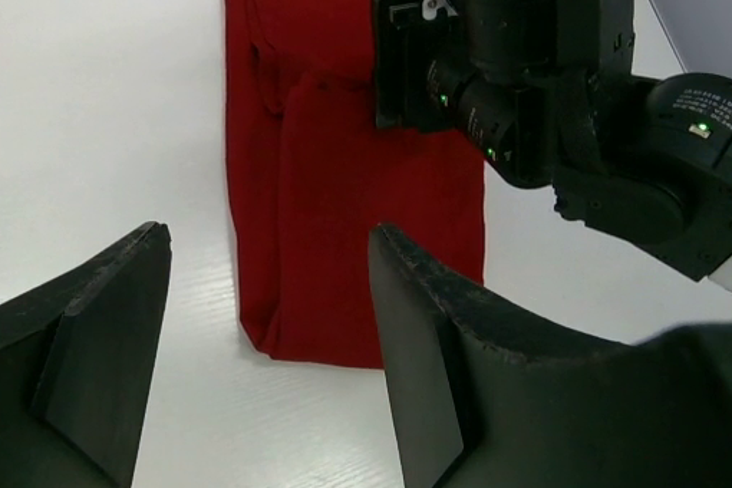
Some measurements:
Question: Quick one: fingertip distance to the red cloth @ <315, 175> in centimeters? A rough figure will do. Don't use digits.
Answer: twenty-nine centimetres

